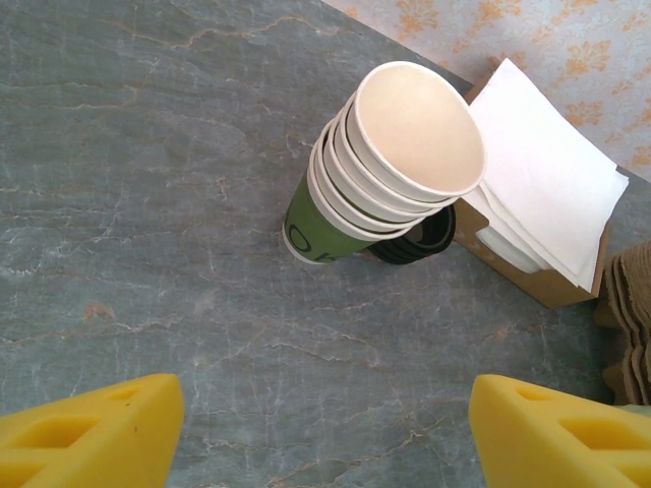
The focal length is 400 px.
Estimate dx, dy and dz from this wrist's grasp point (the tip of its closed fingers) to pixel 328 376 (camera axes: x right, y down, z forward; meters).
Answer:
(0.005, 0.075, 0.239)

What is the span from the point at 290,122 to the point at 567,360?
400 mm

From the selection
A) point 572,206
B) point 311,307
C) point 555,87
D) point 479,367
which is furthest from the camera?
point 555,87

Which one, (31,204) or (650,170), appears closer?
(31,204)

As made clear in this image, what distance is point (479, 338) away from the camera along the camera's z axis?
1.336ft

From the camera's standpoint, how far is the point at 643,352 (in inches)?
16.24

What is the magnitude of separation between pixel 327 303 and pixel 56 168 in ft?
0.795

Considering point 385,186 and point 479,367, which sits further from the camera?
point 479,367

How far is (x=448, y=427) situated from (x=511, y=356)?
112 millimetres

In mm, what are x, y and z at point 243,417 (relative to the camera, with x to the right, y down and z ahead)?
(-57, 129, 297)

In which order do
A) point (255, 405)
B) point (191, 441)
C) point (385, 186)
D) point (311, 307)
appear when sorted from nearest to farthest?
point (385, 186)
point (191, 441)
point (255, 405)
point (311, 307)

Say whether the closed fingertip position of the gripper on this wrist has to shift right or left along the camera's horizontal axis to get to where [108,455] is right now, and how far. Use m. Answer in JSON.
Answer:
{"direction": "left", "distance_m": 0.035}

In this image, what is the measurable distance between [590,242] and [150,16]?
51.6 centimetres

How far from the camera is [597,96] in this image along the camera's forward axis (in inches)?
21.32

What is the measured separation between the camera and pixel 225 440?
287mm

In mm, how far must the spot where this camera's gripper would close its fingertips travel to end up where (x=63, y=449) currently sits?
52

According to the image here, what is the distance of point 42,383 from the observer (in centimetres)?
25.8

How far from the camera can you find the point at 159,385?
8.3cm

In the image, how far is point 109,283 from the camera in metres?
0.293

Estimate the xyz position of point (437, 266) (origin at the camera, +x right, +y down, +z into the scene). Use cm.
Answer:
(12.3, 2.3, 41.8)

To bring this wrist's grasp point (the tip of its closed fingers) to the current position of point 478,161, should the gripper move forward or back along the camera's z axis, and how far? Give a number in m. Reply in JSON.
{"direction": "forward", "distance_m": 0.144}

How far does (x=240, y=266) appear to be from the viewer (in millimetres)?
336

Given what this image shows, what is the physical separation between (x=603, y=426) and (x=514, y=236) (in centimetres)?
36.6

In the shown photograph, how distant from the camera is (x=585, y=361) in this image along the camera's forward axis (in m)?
0.454

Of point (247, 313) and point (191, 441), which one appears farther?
point (247, 313)

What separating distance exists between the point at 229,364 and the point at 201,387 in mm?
26

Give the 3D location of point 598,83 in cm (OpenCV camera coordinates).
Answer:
(37.0, -21.4, 52.7)
